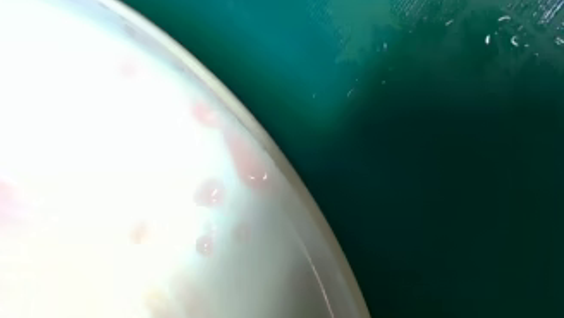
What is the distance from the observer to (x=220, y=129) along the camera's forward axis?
0.344 ft

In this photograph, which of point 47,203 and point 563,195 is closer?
point 563,195

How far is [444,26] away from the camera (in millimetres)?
89

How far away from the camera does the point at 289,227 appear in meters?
0.102

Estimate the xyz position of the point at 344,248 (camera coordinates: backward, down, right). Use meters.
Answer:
(-0.099, 0.016, 0.011)

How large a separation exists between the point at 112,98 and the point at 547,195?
0.264 feet

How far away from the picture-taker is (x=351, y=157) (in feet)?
0.318

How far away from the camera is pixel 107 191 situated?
114mm

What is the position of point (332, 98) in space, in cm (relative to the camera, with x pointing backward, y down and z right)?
(-9.7, -1.0, 0.9)

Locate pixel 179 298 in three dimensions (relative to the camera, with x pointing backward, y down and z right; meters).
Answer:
(-0.111, 0.027, -0.019)

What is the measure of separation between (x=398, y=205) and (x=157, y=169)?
0.150 feet

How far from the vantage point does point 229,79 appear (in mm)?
104

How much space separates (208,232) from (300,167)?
22 mm

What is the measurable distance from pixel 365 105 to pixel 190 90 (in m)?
0.033

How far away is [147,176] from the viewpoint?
0.111 meters

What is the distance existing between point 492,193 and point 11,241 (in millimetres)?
96

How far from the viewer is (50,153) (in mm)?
118

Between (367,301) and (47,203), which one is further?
(47,203)

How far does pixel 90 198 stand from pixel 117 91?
0.85 inches

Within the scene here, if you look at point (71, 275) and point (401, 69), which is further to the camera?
point (71, 275)

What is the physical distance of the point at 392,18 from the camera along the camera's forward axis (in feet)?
0.302
